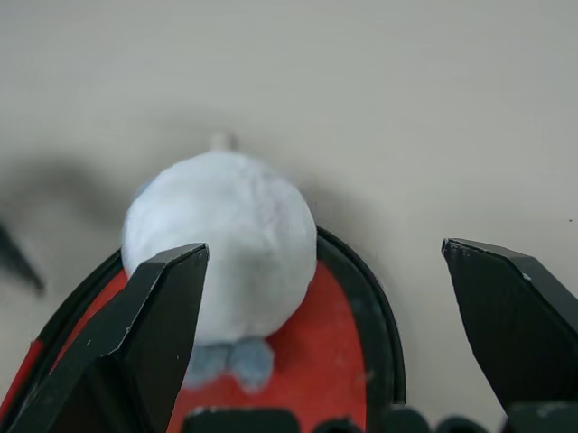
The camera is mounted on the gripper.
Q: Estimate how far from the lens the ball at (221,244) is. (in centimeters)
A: About 12.2 cm.
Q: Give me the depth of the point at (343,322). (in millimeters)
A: About 168 mm.
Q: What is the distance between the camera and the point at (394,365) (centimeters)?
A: About 15.4 cm.
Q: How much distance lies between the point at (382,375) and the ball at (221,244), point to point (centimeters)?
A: About 9.3 cm.
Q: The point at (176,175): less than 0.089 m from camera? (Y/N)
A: N.
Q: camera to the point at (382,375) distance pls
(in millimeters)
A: About 154 mm.
